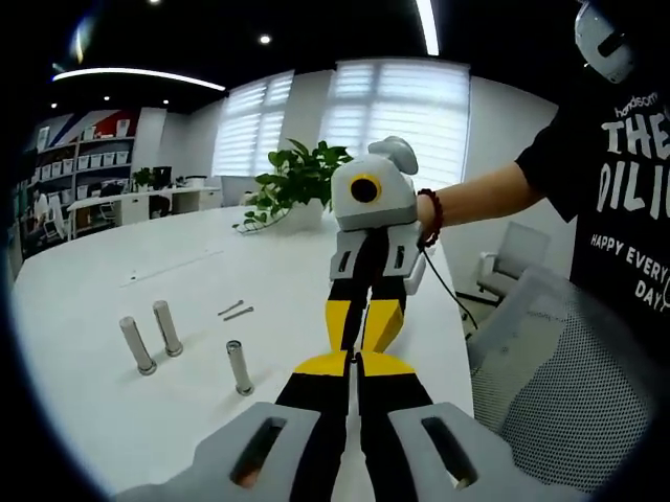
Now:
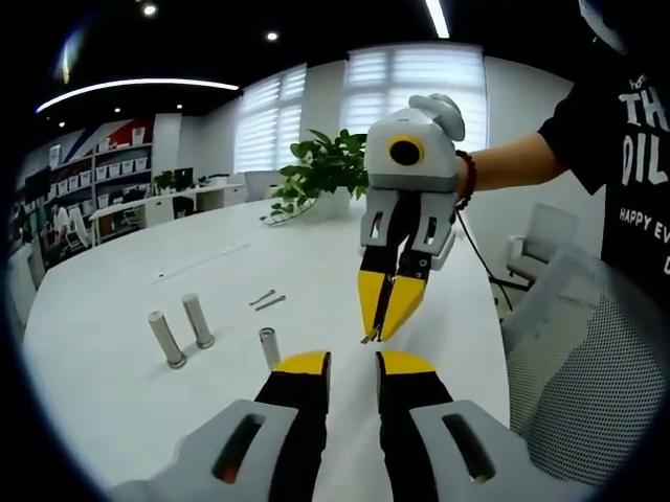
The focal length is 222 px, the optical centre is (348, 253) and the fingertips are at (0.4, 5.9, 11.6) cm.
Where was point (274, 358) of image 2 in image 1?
[241, 369]
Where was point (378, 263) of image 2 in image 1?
[344, 293]
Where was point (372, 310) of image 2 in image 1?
[338, 334]
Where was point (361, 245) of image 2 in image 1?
[330, 279]
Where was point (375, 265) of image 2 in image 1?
[342, 295]
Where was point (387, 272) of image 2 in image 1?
[354, 300]
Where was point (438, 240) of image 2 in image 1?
[407, 264]
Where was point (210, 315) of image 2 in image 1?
[179, 323]
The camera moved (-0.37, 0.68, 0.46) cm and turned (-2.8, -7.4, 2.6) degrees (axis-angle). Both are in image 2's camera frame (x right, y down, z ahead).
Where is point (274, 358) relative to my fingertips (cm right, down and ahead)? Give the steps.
Match in image 1: (241, 369)
Lens distortion: too large to triangulate
Depth ≈ 16.9 cm
Right of the camera ≈ -6.4 cm
Down from the camera ≈ 9.1 cm
From the fingertips = (right, down, depth) − fingertips = (-6.4, 9.1, 16.9) − (0.4, 5.9, 11.6) = (-6.8, 3.2, 5.3) cm
Between the fingers? no
